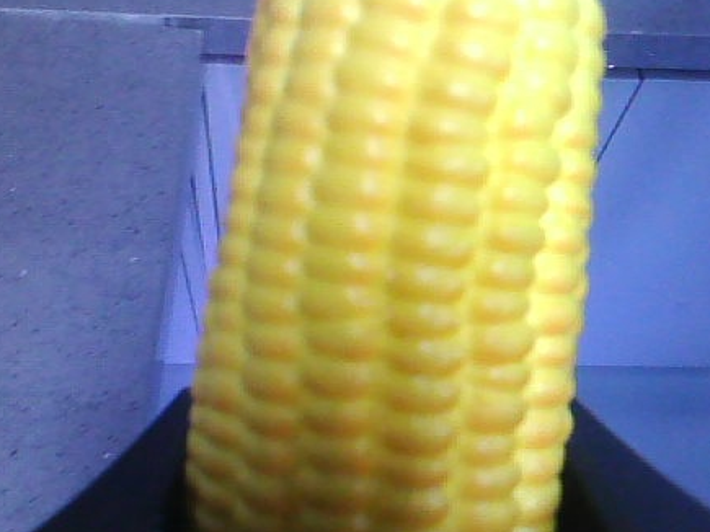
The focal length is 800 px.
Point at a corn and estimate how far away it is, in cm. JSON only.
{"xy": [384, 389], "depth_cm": 8.2}
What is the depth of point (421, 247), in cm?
8.2
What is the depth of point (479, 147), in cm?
8.3
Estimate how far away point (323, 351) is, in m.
0.08
